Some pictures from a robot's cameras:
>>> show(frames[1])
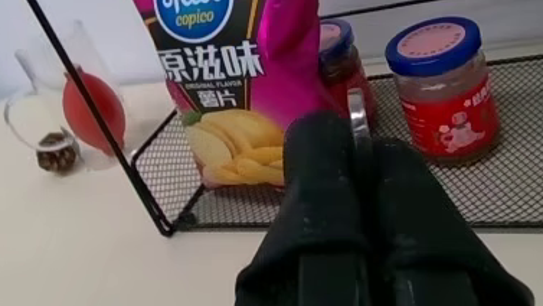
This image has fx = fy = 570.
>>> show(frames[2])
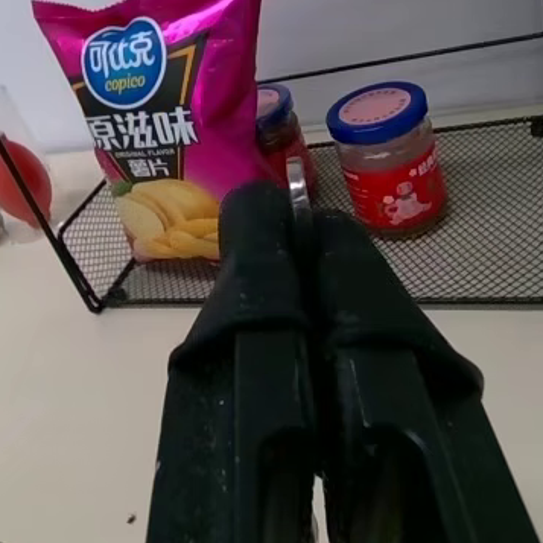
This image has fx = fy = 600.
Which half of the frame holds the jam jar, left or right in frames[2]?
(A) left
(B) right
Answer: (B) right
